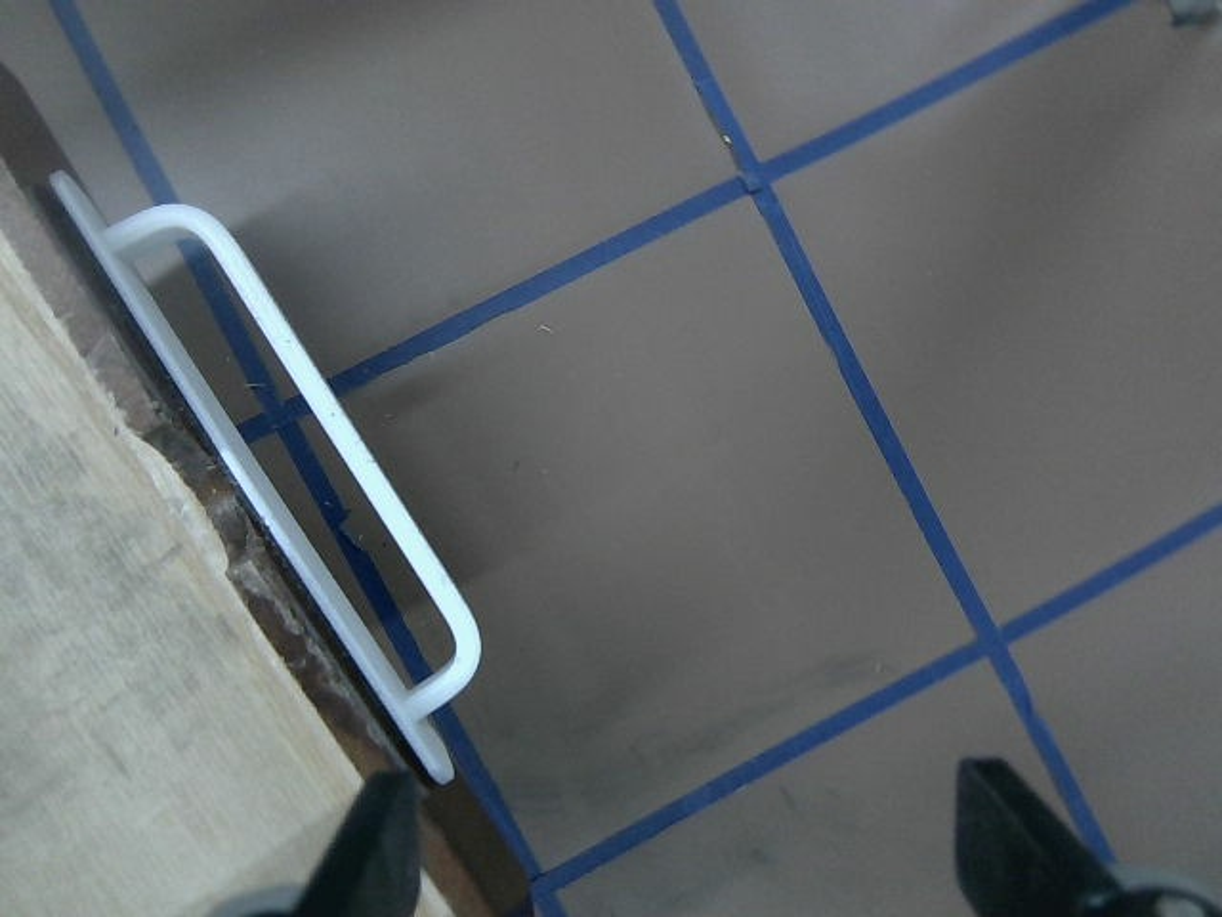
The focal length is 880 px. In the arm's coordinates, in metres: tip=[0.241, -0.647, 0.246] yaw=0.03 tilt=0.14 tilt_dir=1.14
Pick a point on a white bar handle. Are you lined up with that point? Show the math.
White bar handle: pixel (117, 243)
Going straight down, the gripper lands at: (611, 603)
Error right in the picture: about -0.147 m
Error up in the picture: about 0.124 m
Picture right, in the arm's axes = (cos(yaw), sin(yaw)) = (cos(0.03), sin(0.03)) = (1.000, 0.030)
Picture up, in the arm's axes = (-sin(yaw), cos(yaw)) = (-0.030, 1.000)
Move = error right * picture right + error up * picture up = -0.147 * (1.000, 0.030) + 0.124 * (-0.030, 1.000) = (-0.151, 0.120) m
Target = tip + move = (0.241, -0.647) + (-0.151, 0.120) = (0.090, -0.527) m
Distance to move = sqrt((-0.151)^2 + 0.120^2) = 0.193 m
Lined up (within 0.02 m)? 0.193 >= 0.02, so no
